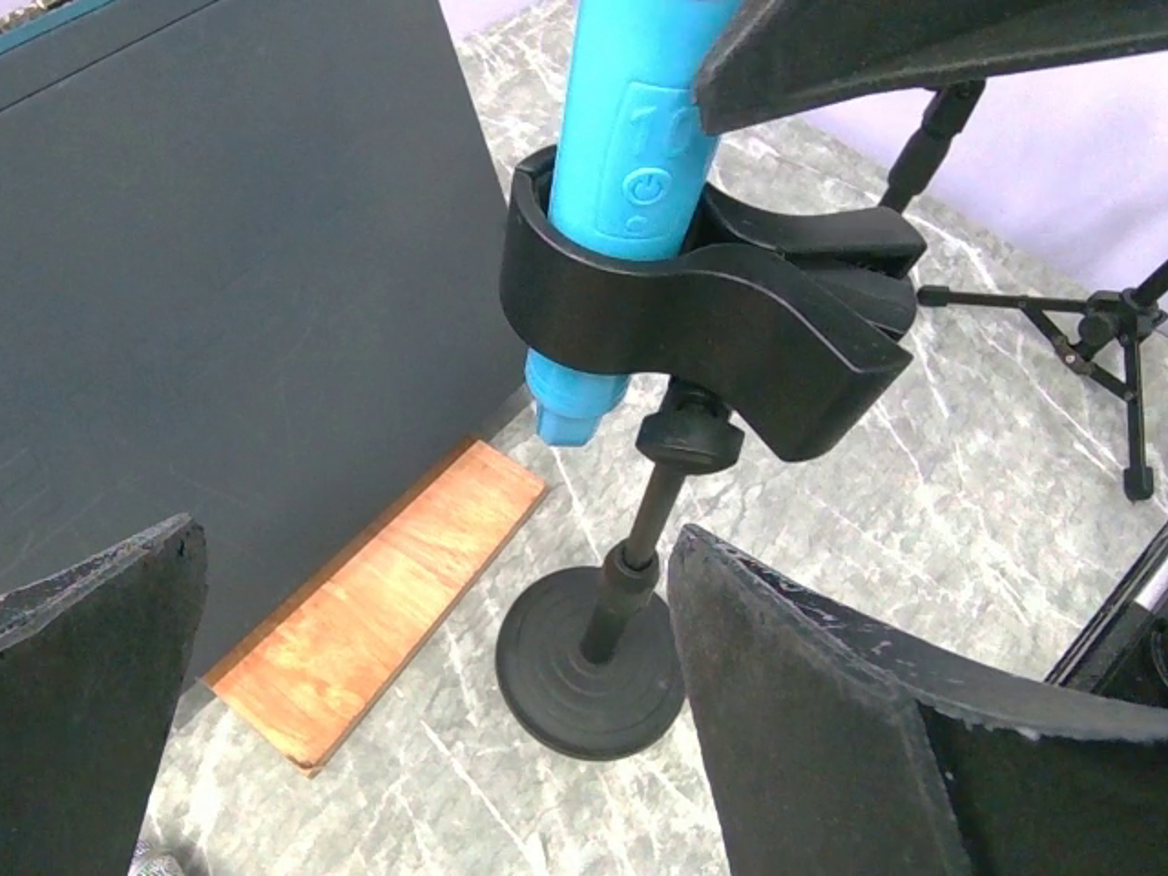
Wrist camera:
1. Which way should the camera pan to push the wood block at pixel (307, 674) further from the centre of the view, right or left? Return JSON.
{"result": "right"}
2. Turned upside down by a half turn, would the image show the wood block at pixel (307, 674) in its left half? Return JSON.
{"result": "no"}
